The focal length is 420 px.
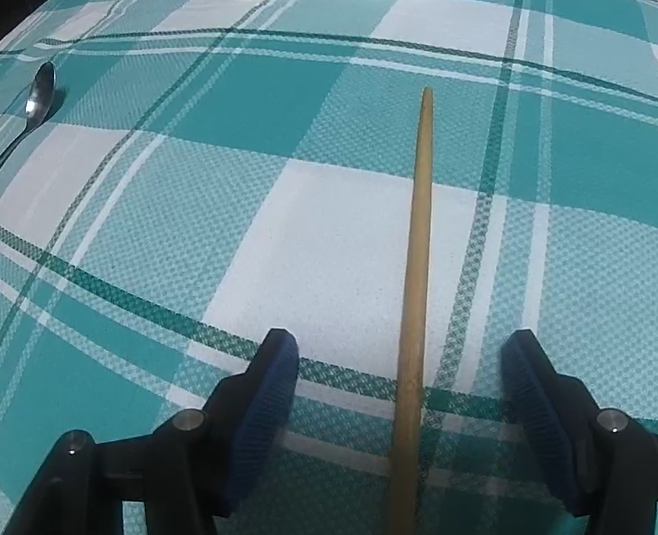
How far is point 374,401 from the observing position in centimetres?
11.8

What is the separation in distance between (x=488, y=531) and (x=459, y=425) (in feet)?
0.109

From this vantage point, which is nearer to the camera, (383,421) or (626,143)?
(383,421)

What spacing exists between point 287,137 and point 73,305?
0.116 m

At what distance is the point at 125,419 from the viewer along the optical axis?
123 mm

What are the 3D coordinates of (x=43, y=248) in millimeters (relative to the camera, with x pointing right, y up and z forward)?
(-135, 5, 165)

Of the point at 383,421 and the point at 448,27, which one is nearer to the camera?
the point at 383,421

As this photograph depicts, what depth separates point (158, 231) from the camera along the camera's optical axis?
0.161m

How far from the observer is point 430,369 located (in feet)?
0.394

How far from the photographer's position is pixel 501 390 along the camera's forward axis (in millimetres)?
113

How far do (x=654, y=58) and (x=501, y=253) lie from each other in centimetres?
19.8

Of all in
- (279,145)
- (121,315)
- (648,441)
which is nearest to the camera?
(648,441)

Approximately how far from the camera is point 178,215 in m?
0.163

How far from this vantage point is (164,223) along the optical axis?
162 millimetres

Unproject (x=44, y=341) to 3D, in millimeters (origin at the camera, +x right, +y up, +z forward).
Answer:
(-116, -32, 141)

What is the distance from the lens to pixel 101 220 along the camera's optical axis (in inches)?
6.59

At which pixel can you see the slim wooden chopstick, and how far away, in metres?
(416, 259), 0.139 metres

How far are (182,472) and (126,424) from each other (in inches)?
2.86
